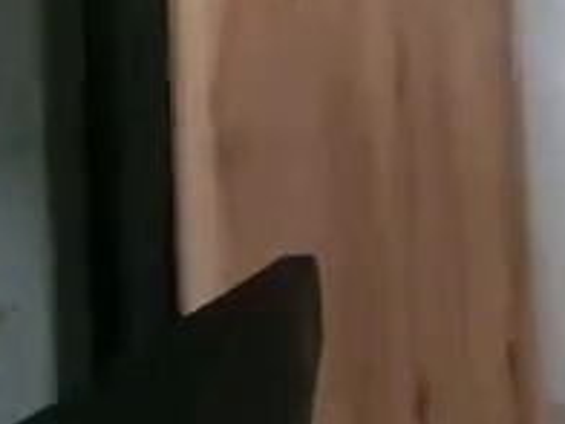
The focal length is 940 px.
Guess how far pixel (x=168, y=1) is from the lens. (in centimetres) Tell me briefly. Answer: The estimated depth of pixel (x=168, y=1) from the camera is 15.1 centimetres.
Guess how far pixel (x=494, y=246) is from the lens. (in centimetres) Tell me briefly. Answer: The estimated depth of pixel (x=494, y=246) from the camera is 14.0 centimetres.
Guess how far pixel (x=540, y=56) is from the lens. (in centimetres) Tell me briefly. Answer: The estimated depth of pixel (x=540, y=56) from the camera is 13.0 centimetres.
Guess how far pixel (x=468, y=113) is from the lens. (in centimetres) Tell me briefly. Answer: The estimated depth of pixel (x=468, y=113) from the camera is 14.0 centimetres.
Guess how far pixel (x=508, y=128) is from the lens. (in centimetres) Tell me briefly. Answer: The estimated depth of pixel (x=508, y=128) from the camera is 13.9 centimetres.
Guess how far pixel (x=206, y=194) is from the lens. (in centimetres) Tell me briefly. Answer: The estimated depth of pixel (x=206, y=194) from the camera is 15.0 centimetres.
